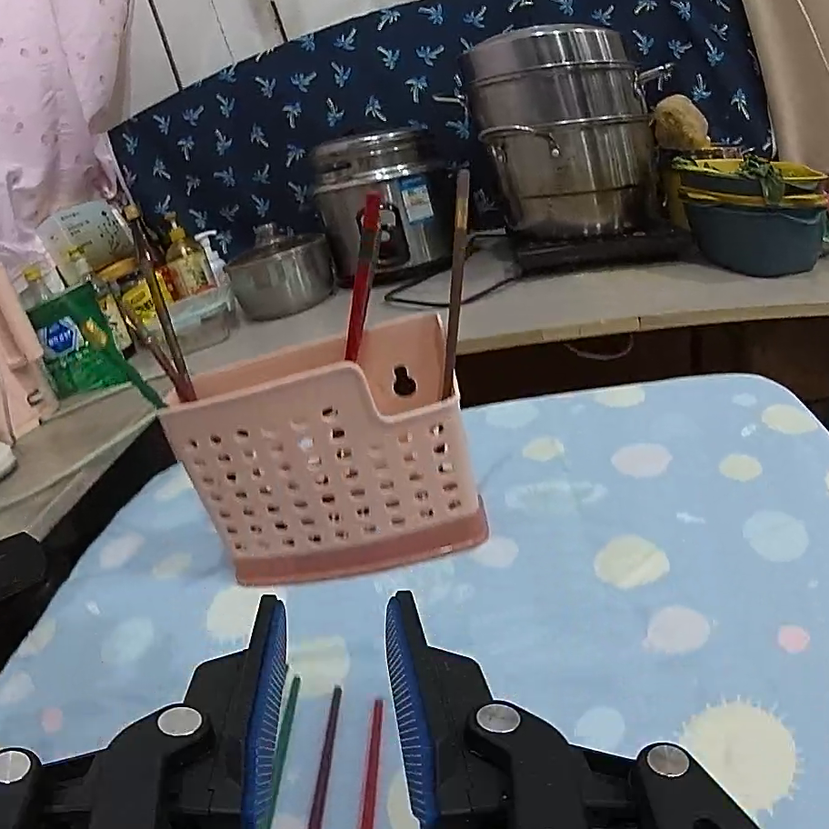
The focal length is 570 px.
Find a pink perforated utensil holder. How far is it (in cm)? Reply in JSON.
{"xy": [322, 464], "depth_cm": 34.6}
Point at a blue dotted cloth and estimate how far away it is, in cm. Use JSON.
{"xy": [691, 571], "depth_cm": 28.2}
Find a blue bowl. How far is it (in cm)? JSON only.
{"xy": [766, 243], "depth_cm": 52.3}
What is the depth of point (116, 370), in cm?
83.6
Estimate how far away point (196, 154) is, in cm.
111.9
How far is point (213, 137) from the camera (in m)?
1.083
